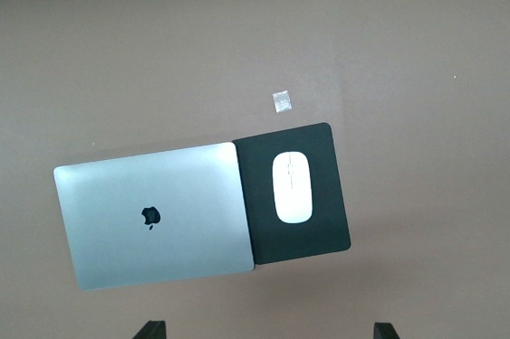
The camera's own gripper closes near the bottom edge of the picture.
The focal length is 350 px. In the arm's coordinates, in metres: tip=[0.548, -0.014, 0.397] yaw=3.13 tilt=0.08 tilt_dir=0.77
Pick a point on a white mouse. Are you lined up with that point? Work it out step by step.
White mouse: pixel (293, 187)
Spot straight below the gripper: (301, 200)
Error right in the picture ≈ -0.012 m
Error up in the picture ≈ 0.020 m
Picture right, in the arm's axes = (cos(yaw), sin(yaw)) = (cos(3.13), sin(3.13)) = (-1.000, 0.012)
Picture up, in the arm's axes = (-sin(yaw), cos(yaw)) = (-0.012, -1.000)
Move = error right × picture right + error up × picture up = -0.012 × (-1.000, 0.012) + 0.020 × (-0.012, -1.000) = (0.012, -0.020) m
New position = tip + move = (0.548, -0.014) + (0.012, -0.020) = (0.560, -0.034) m
Length of the move = √(0.012² + (-0.020)²) = 0.023 m
Lined up (within 0.02 m)? 0.023 ≥ 0.02, so no
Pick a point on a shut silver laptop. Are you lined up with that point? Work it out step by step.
Shut silver laptop: pixel (155, 218)
Spot straight below the gripper: (301, 200)
Error right in the picture ≈ -0.234 m
Error up in the picture ≈ -0.026 m
Picture right, in the arm's axes = (cos(yaw), sin(yaw)) = (cos(3.13), sin(3.13)) = (-1.000, 0.012)
Picture up, in the arm's axes = (-sin(yaw), cos(yaw)) = (-0.012, -1.000)
Move = error right × picture right + error up × picture up = -0.234 × (-1.000, 0.012) + (-0.026) × (-0.012, -1.000) = (0.234, 0.023) m
New position = tip + move = (0.548, -0.014) + (0.234, 0.023) = (0.782, 0.009) m
Length of the move = √(0.234² + 0.023²) = 0.235 m
Lined up (within 0.02 m)? 0.235 ≥ 0.02, so no
